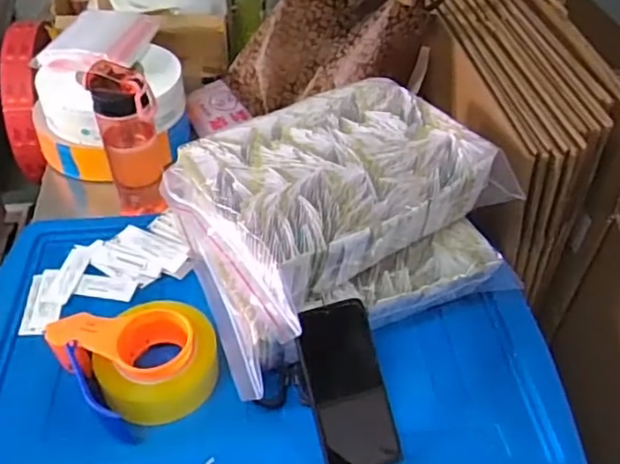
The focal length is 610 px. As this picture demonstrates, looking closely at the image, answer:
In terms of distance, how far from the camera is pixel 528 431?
0.640 meters

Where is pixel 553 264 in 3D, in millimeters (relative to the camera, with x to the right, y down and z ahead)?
(378, 50, 929)

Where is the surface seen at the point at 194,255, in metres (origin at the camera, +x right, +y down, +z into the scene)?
(-0.144, 0.029, 0.765)

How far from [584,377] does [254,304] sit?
596mm

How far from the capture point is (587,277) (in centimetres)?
92.8

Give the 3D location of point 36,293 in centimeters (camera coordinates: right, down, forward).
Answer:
(-33.4, 7.5, 76.0)

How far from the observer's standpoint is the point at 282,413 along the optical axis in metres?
0.659

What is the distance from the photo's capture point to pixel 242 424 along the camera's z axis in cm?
64.5

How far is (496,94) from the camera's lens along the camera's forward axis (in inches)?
31.31

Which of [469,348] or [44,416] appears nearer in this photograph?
[44,416]

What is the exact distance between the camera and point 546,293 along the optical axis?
0.998 metres

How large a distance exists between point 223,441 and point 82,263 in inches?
12.25

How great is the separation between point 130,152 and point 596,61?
70.9 centimetres

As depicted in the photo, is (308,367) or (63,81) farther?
(63,81)

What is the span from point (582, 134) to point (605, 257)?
0.230 m

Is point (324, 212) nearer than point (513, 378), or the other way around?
point (324, 212)

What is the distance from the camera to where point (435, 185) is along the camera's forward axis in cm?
62.6

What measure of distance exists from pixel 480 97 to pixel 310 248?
1.361 ft

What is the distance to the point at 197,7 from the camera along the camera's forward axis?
44.07 inches

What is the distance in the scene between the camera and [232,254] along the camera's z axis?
1.997 feet

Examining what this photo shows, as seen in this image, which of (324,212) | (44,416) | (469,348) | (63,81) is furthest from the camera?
(63,81)

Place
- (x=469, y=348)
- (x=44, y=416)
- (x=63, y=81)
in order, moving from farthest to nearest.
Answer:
(x=63, y=81) > (x=469, y=348) > (x=44, y=416)

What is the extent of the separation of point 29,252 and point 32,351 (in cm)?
15.8
